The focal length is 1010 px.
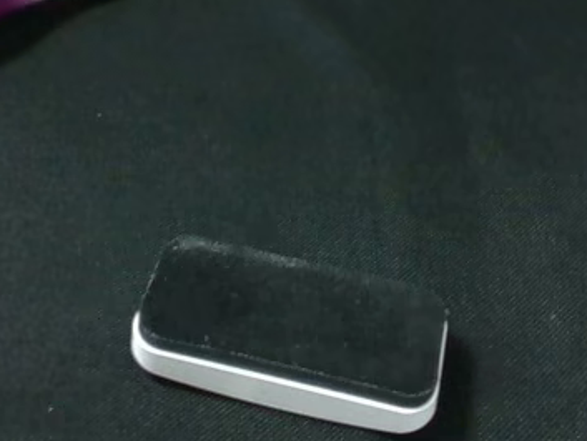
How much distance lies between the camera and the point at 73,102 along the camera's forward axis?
1.713 feet

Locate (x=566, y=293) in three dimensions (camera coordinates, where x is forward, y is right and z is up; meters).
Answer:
(0.472, 0.126, -0.034)

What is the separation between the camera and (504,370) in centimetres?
44.2

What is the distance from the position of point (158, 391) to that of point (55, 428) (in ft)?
0.139

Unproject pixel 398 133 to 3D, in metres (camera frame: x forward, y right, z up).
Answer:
(0.530, 0.055, 0.045)

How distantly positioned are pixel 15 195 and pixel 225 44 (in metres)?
0.152

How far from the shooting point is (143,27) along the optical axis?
0.566 meters

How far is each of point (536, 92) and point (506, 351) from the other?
6.97 inches

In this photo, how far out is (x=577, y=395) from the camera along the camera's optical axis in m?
0.437

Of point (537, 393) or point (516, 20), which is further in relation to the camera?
point (516, 20)

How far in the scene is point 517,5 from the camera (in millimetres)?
613

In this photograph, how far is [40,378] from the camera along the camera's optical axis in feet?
1.373

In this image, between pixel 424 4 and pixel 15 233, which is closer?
pixel 15 233

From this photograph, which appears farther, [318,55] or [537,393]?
[318,55]

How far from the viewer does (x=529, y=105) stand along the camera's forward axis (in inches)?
21.82

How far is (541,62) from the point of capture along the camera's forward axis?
1.902 ft

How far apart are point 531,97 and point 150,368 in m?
0.270

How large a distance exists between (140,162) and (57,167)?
0.040 metres

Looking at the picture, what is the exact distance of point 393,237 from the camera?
19.08 inches

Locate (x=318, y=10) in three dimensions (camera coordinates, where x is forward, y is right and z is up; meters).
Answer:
(0.590, 0.015, 0.123)

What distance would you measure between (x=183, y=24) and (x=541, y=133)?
8.17 inches
